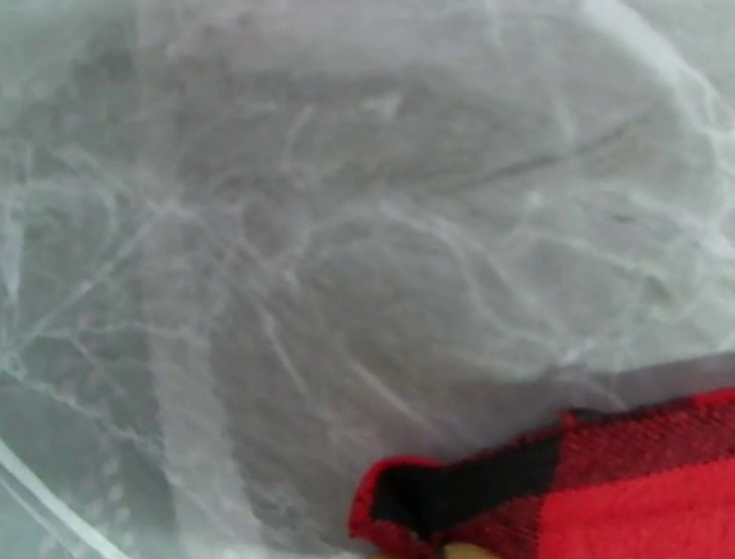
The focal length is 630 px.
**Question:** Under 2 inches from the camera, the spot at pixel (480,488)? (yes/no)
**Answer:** no

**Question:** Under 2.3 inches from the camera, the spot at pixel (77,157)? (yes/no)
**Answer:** no

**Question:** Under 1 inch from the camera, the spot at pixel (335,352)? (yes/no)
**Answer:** no

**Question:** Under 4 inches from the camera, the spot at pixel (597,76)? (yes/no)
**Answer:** yes

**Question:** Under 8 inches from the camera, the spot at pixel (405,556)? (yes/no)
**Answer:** yes

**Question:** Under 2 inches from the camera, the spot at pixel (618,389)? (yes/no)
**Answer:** no

